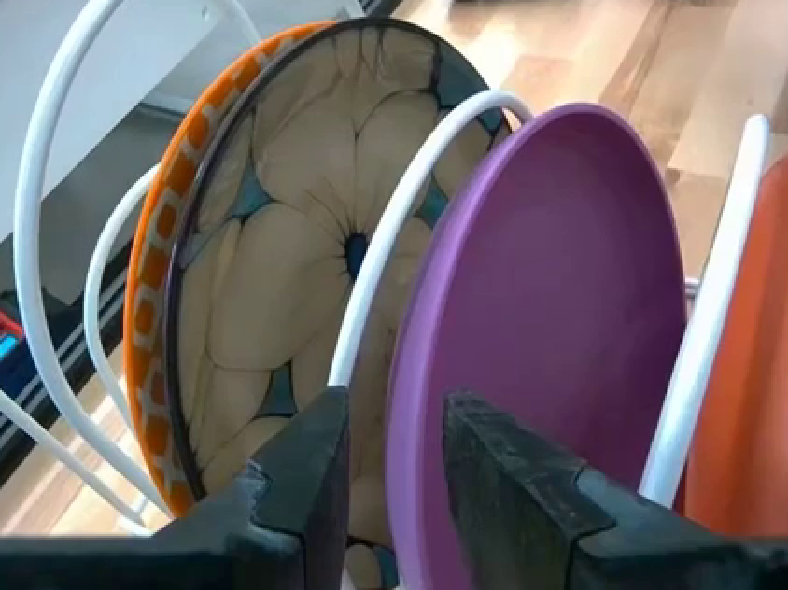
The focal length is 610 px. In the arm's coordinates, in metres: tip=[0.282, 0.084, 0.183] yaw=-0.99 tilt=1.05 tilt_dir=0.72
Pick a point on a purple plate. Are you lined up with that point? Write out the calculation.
Purple plate: at (546, 316)
Going straight down, the gripper lands at: (424, 486)
Error right in the picture: about 0.044 m
Error up in the picture: about 0.083 m
Picture right, in the arm's axes = (cos(yaw), sin(yaw)) = (cos(-0.99), sin(-0.99)) = (0.549, -0.836)
Picture up, in the arm's axes = (-sin(yaw), cos(yaw)) = (0.836, 0.549)
Move = error right * picture right + error up * picture up = 0.044 * (0.549, -0.836) + 0.083 * (0.836, 0.549) = (0.094, 0.009) m
Target = tip + move = (0.282, 0.084) + (0.094, 0.009) = (0.376, 0.093) m
Distance to move = sqrt(0.094^2 + 0.009^2) = 0.094 m
Lined up (within 0.02 m)? 0.094 >= 0.02, so no
